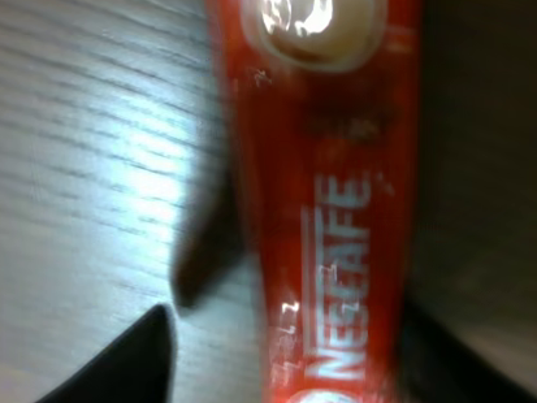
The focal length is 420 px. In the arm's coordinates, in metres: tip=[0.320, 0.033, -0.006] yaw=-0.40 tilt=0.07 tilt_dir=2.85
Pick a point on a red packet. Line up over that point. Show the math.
Red packet: at (315, 11)
Where the gripper would land: (275, 339)
Error right in the image ≈ 0.006 m
Error up in the image ≈ 0.069 m
Image right, in the arm's axes = (cos(yaw), sin(yaw)) = (cos(-0.40), sin(-0.40)) = (0.921, -0.389)
Image up, in the arm's axes = (-sin(yaw), cos(yaw)) = (0.389, 0.921)
Move = error right · image right + error up · image up = 0.006 · (0.921, -0.389) + 0.069 · (0.389, 0.921) = (0.032, 0.061) m
New position = tip + move = (0.320, 0.033) + (0.032, 0.061) = (0.352, 0.094) m
Length of the move = √(0.032² + 0.061²) = 0.069 m
Lined up already (within 0.02 m)? 0.069 ≥ 0.02, so no
